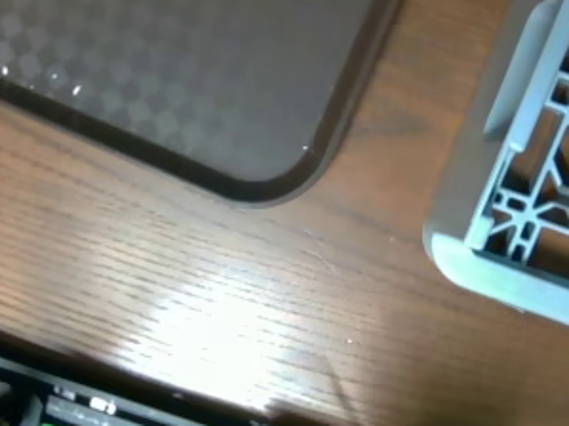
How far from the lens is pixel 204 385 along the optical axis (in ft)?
1.266

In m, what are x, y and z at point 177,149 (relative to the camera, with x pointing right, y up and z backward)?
(-0.062, 0.037, -0.368)

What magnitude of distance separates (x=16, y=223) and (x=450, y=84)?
10.78 inches

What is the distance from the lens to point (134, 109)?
1.210ft

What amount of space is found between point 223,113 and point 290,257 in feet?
0.305

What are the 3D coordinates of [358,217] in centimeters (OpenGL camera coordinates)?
(4.4, -0.3, -36.0)

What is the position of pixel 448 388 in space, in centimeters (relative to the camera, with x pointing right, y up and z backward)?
(9.9, -10.7, -36.6)

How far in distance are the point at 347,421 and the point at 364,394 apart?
0.021 m

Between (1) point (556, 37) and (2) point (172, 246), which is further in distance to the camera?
(2) point (172, 246)

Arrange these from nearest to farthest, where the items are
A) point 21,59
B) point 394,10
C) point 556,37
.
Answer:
point 556,37
point 394,10
point 21,59

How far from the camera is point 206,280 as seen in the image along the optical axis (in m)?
0.377

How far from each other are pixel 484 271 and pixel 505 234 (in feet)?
0.088

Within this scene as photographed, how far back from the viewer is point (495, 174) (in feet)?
0.834

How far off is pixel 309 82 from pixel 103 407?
232 mm

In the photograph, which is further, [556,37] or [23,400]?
[23,400]

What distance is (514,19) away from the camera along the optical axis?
1.037 feet

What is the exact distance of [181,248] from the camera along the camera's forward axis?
1.236ft

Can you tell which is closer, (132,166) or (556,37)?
(556,37)

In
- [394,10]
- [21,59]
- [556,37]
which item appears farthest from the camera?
[21,59]

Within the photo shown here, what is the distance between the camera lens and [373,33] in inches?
13.59

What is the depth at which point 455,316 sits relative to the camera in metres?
0.360

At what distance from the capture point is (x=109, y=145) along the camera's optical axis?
371 mm
